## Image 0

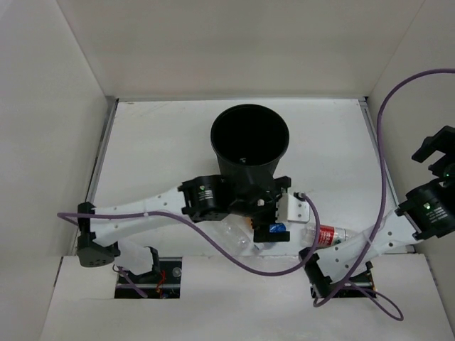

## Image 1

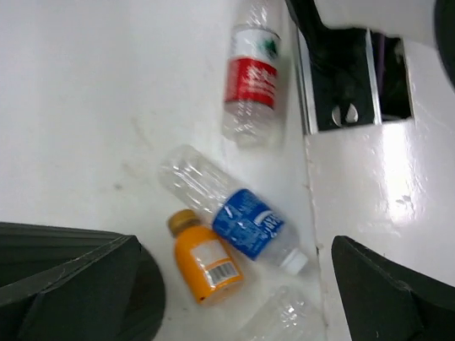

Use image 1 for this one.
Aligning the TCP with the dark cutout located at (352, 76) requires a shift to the right.
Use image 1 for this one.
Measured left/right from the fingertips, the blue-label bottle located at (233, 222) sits fourteen millimetres left.
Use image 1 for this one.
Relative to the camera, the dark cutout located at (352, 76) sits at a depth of four hundred four millimetres.
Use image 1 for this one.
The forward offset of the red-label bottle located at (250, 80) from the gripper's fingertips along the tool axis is two hundred sixty-three millimetres.
